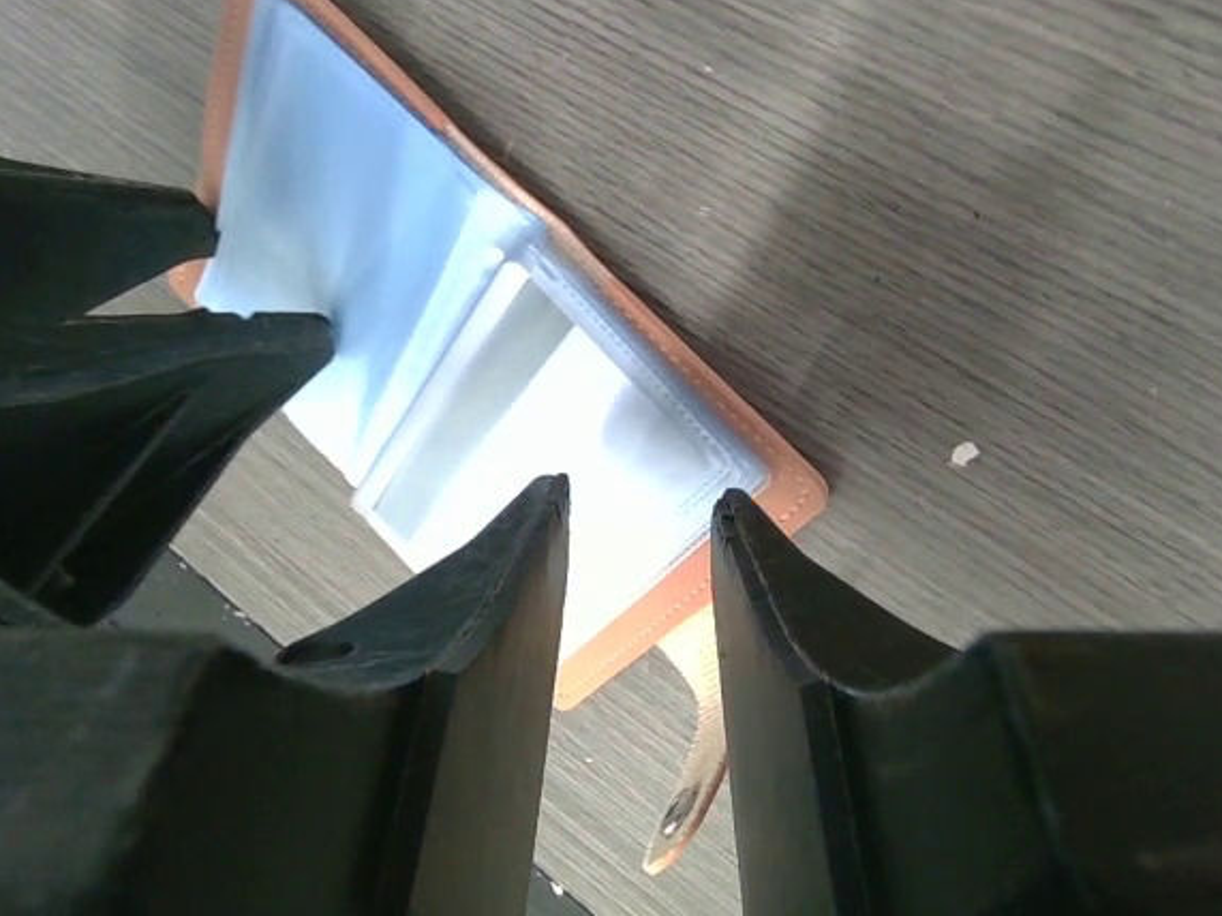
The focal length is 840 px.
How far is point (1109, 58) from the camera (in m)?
0.11
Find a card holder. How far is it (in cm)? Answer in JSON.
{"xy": [499, 358], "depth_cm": 17.6}
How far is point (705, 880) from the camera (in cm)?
21.5
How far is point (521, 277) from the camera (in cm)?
16.4
